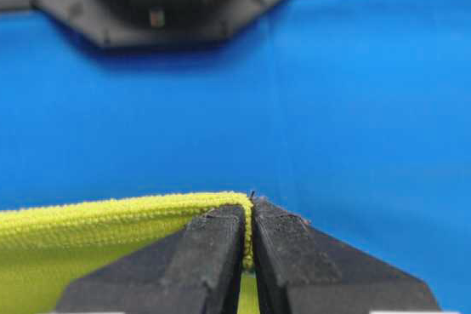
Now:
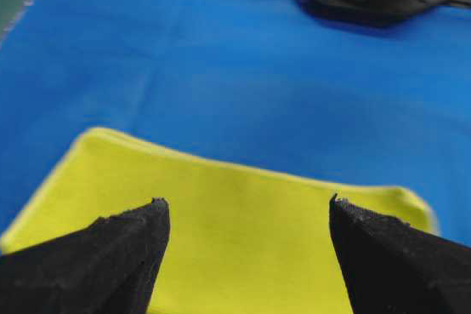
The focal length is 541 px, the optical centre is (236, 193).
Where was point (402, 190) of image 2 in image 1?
out of view
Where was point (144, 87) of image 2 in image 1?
out of view
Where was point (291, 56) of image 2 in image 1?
[23, 139]
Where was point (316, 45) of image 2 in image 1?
[67, 105]
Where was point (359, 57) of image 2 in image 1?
[138, 110]
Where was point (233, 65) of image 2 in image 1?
out of view
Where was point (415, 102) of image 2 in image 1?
[236, 180]
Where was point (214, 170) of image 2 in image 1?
out of view
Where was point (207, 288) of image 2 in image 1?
out of view
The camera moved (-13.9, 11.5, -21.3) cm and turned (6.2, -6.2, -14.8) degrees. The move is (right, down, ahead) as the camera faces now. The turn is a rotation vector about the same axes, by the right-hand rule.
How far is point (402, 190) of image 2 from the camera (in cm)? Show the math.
Match in image 1: out of view, so can't triangulate
Depth by eye: about 41.8 cm
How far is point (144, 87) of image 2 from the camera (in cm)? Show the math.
Match in image 1: out of view, so can't triangulate
Depth by eye: about 50.7 cm
